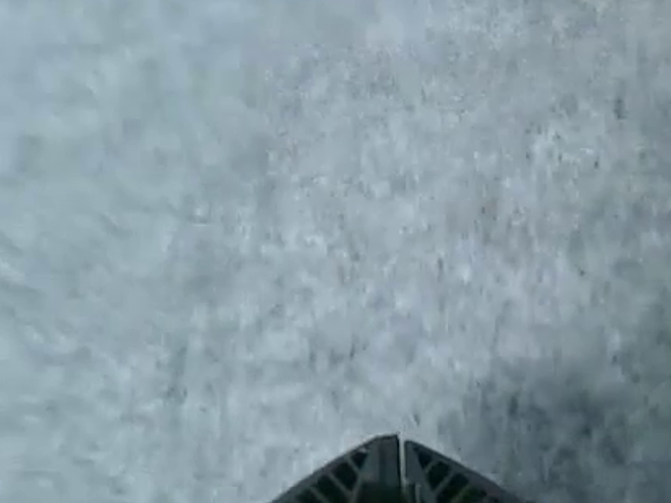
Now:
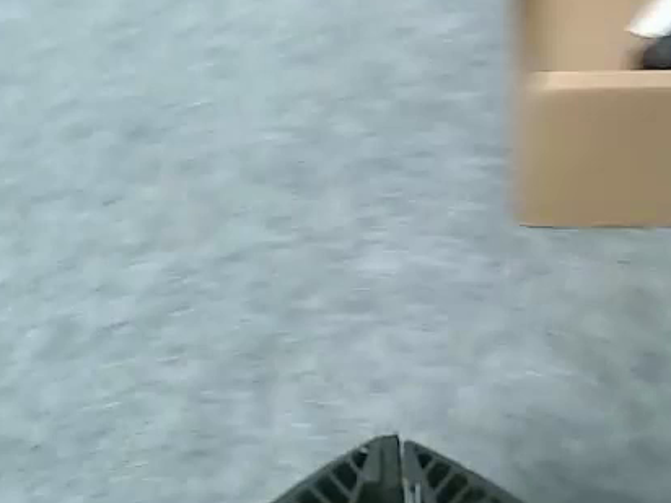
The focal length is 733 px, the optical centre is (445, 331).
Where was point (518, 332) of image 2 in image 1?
[571, 109]
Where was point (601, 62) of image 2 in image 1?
out of view
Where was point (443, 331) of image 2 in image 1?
[475, 117]
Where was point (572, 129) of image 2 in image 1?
out of view
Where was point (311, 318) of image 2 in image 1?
[309, 117]
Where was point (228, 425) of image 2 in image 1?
[224, 258]
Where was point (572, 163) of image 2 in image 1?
out of view
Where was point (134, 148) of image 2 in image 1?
out of view
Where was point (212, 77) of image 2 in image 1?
out of view
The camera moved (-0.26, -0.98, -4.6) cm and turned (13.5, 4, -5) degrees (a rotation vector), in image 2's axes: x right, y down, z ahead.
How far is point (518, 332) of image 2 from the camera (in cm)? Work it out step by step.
Match in image 1: (571, 109)
Lens distortion: small
Without the rotation = (571, 109) rotated by (-13.5, -4, 5) degrees = (525, 298)
Disparity in y = 298 - 332 = -34 px
Pixels from centre = 298 - 331 = -33 px
Depth = (focal length × move down - pixels from centre × move ahead) / disparity = (733 × (-0.98) - (-33) × (-4.6)) / (-34) = (-718.34 - 151.8) / (-34) = -870.14 / (-34) = 25.6 cm
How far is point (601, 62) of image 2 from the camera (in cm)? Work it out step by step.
Match in image 1: out of view, so can't triangulate
Depth by eye ≈ 32.1 cm
